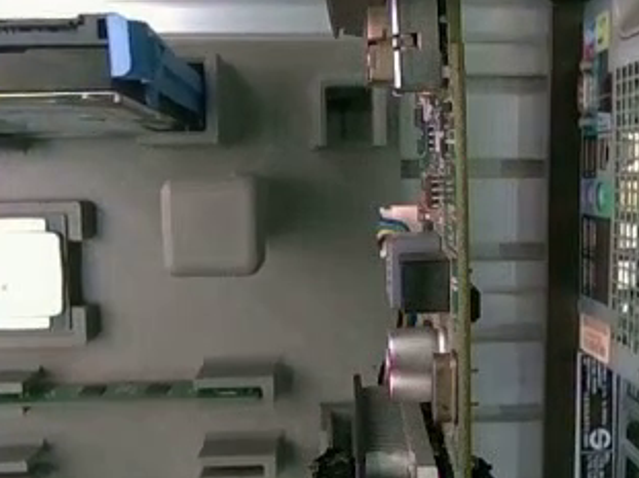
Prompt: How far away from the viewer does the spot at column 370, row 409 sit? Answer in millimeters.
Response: 141 mm.

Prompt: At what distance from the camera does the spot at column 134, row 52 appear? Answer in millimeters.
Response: 220 mm.

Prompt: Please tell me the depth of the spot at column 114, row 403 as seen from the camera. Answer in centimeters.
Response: 36.2 cm.

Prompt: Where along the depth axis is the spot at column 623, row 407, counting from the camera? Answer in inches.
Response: 14.5 in.

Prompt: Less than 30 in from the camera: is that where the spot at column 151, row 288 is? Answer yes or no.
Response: Yes.

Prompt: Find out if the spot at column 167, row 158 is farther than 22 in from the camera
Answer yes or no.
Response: No.

